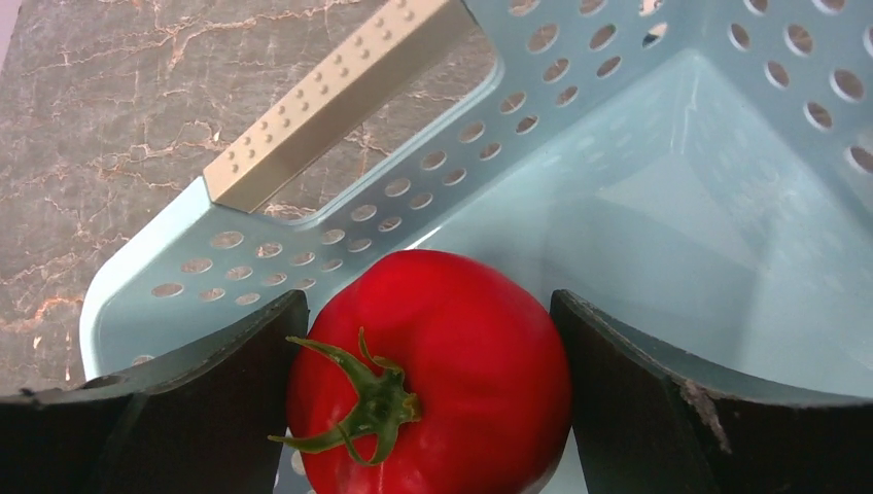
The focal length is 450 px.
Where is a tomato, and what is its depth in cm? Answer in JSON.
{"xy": [447, 401], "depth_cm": 9.2}
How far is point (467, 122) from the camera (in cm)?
13.2
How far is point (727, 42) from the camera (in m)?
0.128
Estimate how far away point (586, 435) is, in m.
0.117
